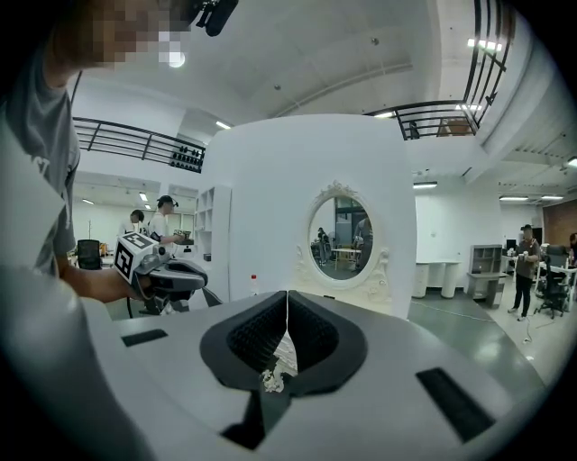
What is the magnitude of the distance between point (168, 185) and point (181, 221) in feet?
3.378

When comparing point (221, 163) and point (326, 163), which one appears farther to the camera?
point (221, 163)

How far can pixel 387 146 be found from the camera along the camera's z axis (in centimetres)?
67.0

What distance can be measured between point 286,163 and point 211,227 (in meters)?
1.282

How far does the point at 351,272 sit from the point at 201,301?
5.937 feet

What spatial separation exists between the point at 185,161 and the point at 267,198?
4.073m

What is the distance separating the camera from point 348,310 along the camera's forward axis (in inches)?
2.95

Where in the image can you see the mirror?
(341, 236)

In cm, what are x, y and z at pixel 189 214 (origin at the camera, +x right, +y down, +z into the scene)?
(-277.0, -36.9, 331.3)

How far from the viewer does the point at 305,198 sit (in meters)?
1.032

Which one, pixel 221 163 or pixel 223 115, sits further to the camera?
pixel 223 115

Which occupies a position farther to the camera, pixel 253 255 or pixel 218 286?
pixel 218 286

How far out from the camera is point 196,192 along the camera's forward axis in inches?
129.49

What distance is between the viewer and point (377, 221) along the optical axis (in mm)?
693

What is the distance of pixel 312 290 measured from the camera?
928mm

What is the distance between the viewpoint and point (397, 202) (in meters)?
0.644

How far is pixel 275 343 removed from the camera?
0.085 metres

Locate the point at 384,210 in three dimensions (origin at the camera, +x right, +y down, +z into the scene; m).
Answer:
(0.546, -0.102, 0.687)
